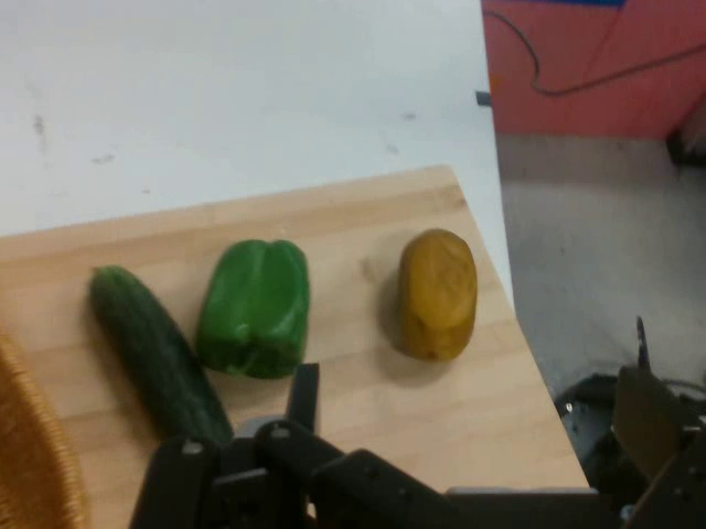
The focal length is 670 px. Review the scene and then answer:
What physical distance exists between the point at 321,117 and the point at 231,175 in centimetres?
9.9

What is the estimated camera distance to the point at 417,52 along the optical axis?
625mm

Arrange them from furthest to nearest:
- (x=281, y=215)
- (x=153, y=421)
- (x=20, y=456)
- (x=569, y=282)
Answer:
(x=569, y=282)
(x=281, y=215)
(x=153, y=421)
(x=20, y=456)

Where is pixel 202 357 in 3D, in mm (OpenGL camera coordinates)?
(-89, -55, -393)

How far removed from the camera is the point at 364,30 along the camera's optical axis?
0.633m

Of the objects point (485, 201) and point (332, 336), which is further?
point (485, 201)

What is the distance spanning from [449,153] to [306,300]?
22.5 cm

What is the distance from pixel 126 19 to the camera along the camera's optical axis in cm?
60.4

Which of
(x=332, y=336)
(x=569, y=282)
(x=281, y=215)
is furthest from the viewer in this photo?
(x=569, y=282)

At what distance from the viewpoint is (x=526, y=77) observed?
1214mm

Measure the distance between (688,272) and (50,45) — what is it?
42.35 inches

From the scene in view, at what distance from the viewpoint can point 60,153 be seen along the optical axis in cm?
51.7

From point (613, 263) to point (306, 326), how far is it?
0.922 meters

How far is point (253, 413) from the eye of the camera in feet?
1.373

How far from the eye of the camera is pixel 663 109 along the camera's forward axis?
129.7cm

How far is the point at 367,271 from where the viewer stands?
1.572 feet

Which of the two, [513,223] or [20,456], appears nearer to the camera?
[20,456]

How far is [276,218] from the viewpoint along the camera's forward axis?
49.4cm

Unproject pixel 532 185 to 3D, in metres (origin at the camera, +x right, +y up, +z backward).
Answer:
(0.338, 0.149, -1.268)

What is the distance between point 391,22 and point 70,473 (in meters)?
0.491

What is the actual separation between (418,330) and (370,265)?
8.7 cm

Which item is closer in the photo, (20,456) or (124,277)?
(20,456)

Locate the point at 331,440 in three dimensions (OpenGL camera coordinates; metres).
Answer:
(-0.014, -0.110, -0.415)
